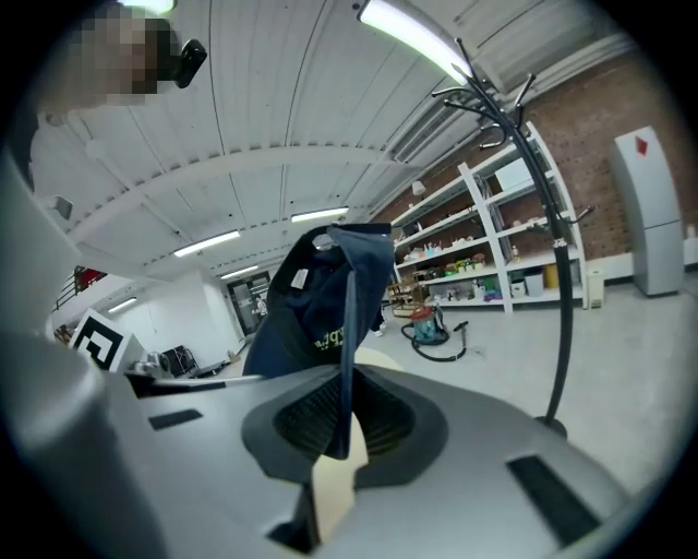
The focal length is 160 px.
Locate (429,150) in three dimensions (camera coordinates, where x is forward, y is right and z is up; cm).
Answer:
(196.3, 117.9, 203.9)

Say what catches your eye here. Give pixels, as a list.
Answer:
- cap [322,300]

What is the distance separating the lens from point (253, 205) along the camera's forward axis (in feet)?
8.076

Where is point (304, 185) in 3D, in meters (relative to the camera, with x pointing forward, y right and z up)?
(2.516, -0.798, 1.695)

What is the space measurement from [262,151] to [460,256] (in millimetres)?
3252

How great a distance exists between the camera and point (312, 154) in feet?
5.710

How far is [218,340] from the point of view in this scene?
3564 millimetres

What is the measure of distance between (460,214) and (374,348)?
7.254ft

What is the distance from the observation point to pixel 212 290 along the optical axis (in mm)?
3966

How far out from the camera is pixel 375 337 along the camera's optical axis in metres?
2.713

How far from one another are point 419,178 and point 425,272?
6.030ft

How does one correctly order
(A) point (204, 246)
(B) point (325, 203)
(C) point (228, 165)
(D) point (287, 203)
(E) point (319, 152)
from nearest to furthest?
(C) point (228, 165) → (E) point (319, 152) → (A) point (204, 246) → (D) point (287, 203) → (B) point (325, 203)

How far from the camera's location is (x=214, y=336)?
11.542 ft

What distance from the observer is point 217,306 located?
13.244 feet

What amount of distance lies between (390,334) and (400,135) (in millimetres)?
2919

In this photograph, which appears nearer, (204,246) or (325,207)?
(204,246)

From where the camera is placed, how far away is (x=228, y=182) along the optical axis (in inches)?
66.94

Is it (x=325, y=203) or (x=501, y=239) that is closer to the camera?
(x=501, y=239)
